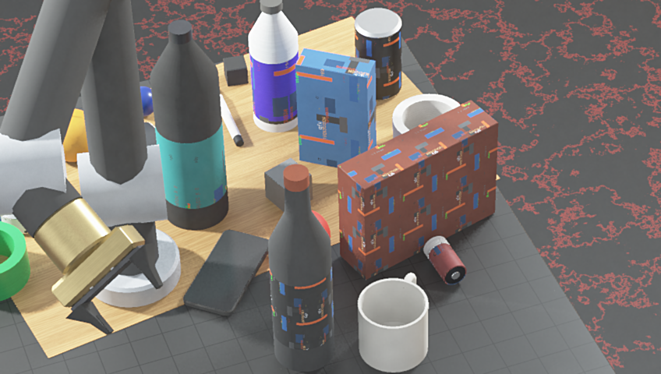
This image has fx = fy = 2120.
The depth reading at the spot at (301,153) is 9.6 feet.
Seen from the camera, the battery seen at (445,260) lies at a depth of 9.0 feet.
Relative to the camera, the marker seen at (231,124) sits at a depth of 9.8 feet.
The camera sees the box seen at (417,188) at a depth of 8.9 feet.
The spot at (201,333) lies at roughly 8.9 feet from the camera.
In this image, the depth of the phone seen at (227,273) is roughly 9.1 feet.
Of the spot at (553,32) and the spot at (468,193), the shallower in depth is the spot at (468,193).
